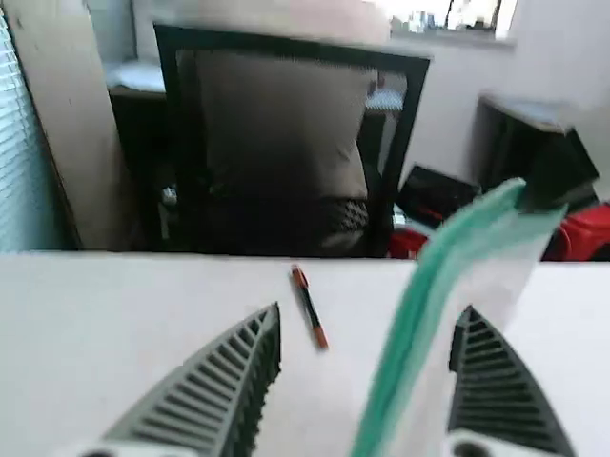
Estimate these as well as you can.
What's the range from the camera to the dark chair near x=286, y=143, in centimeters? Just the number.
82.4
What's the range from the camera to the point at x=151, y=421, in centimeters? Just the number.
8.6
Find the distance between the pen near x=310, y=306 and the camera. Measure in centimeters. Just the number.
48.0
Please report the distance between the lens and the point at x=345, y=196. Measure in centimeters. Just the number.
90.0
